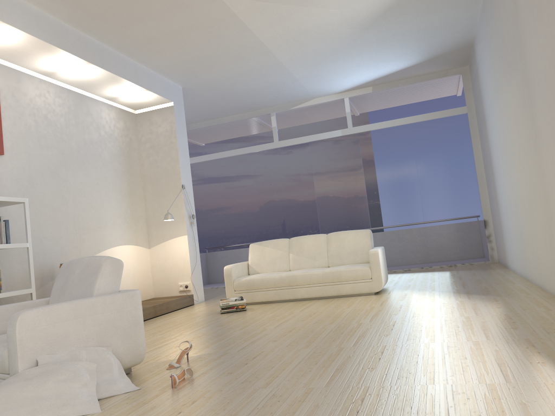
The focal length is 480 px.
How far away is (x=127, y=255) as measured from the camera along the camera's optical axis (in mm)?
7187

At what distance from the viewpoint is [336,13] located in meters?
6.08

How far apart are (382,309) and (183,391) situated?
2632 mm

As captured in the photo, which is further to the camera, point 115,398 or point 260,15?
point 260,15

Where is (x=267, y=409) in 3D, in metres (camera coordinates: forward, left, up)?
(2.31, 0.05, -0.97)

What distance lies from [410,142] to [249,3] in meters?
4.63

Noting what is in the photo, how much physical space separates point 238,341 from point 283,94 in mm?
6026

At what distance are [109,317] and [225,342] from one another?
1209mm

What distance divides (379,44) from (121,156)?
14.0ft

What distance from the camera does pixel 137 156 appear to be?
7.80 m

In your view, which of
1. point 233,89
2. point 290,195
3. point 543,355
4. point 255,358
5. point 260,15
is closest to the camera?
point 543,355

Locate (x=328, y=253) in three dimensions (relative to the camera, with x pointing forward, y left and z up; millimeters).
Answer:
(6866, -724, -646)

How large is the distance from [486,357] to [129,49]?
5.66 meters

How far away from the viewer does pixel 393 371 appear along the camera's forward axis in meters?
2.70

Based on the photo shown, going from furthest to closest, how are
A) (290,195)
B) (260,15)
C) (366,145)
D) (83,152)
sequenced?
1. (290,195)
2. (366,145)
3. (83,152)
4. (260,15)

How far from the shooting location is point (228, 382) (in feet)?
9.44

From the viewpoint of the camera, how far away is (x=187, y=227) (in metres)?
7.59

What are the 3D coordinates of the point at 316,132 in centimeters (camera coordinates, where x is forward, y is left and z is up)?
(1636, -134, 255)

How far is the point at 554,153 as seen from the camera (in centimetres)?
377

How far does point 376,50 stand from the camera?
24.4ft

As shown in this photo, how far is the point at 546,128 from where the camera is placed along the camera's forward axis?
3.93 metres

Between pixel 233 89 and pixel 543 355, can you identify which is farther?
pixel 233 89

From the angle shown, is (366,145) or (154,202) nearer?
(154,202)
